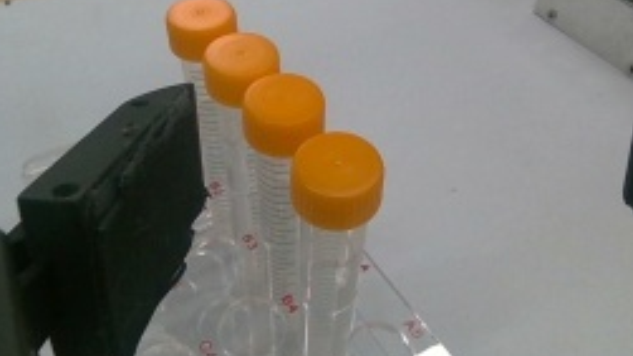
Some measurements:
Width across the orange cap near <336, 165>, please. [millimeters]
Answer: 19 millimeters
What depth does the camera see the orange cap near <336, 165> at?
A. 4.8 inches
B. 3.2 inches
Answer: A. 4.8 inches
